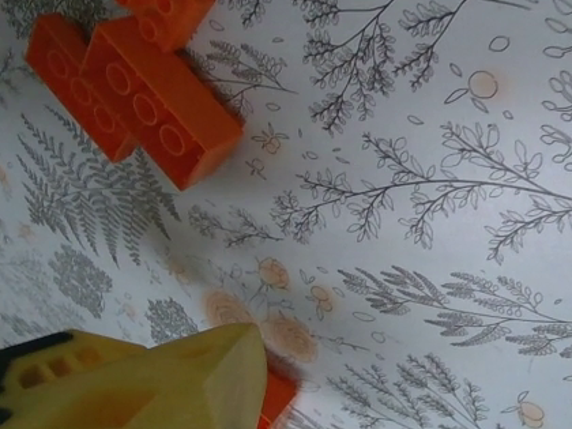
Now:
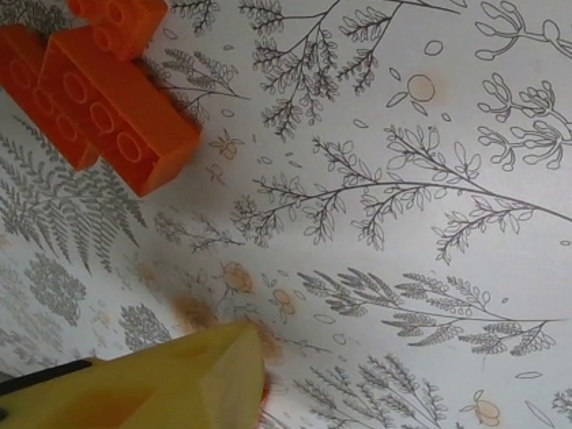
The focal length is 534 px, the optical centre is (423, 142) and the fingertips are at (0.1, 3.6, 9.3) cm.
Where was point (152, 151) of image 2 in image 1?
[198, 144]
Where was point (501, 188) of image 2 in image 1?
[562, 188]
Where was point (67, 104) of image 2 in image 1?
[108, 94]
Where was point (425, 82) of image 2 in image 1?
[488, 79]
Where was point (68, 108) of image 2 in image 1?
[109, 98]
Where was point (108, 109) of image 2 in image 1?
[152, 101]
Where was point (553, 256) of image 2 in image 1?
out of view
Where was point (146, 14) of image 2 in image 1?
[193, 4]
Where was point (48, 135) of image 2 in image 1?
[84, 125]
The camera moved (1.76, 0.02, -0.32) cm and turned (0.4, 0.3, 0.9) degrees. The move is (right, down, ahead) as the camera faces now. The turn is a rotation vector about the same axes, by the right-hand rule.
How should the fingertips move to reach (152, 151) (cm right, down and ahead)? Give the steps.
Same point in image 1: (198, 144)
Lens distortion: small
Without the rotation = (198, 144) rotated by (-0.4, -0.3, -0.9) degrees = (195, 151)
Parallax in x = 195 − 152 = 43 px
Pixels from centre = 195 − 423 = -228 px
Depth = (focal length × move right − pixels from centre × move ahead) ÷ parallax = (534 × 1.76 − (-228) × (-0.32)) ÷ 43 = (939.84 − 72.96) ÷ 43 = 866.88 ÷ 43 = 20.2 cm
Right of the camera = (x − centre x) × depth ÷ focal length = (152 − 423) × 20.2 ÷ 534 = -10.3 cm
Down from the camera = (y − centre y) × depth ÷ focal length = (151 − 142) × 20.2 ÷ 534 = 0.3 cm
Offset = (right, down, depth) − fingertips = (-10.3, 0.3, 20.2) − (0.1, 3.6, 9.3) = (-10.4, -3.3, 10.9) cm
Is that point where the fingertips would close? no
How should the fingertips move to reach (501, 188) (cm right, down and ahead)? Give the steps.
Same point in image 1: (562, 188)
Lens distortion: small
Without the rotation = (562, 188) rotated by (-0.4, -0.3, -0.9) degrees = (560, 190)
Parallax in x = 560 − 501 = 59 px
Pixels from centre = 560 − 423 = 137 px
Depth = (focal length × move right − pixels from centre × move ahead) ÷ parallax = (534 × 1.76 − 137 × (-0.32)) ÷ 59 = (939.84 − (-43.84)) ÷ 59 = 983.68 ÷ 59 = 16.7 cm
Right of the camera = (x − centre x) × depth ÷ focal length = (501 − 423) × 16.7 ÷ 534 = 2.4 cm
Down from the camera = (y − centre y) × depth ÷ focal length = (188 − 142) × 16.7 ÷ 534 = 1.4 cm
Offset = (right, down, depth) − fingertips = (2.4, 1.4, 16.7) − (0.1, 3.6, 9.3) = (2.3, -2.2, 7.4) cm
Is that point where the fingertips would close? no
